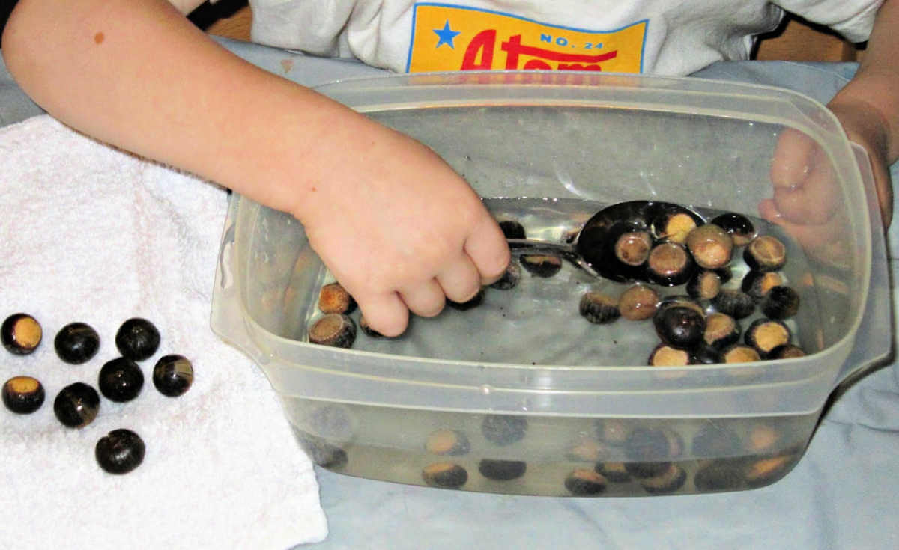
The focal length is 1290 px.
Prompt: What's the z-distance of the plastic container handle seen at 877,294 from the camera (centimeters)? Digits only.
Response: 50.5

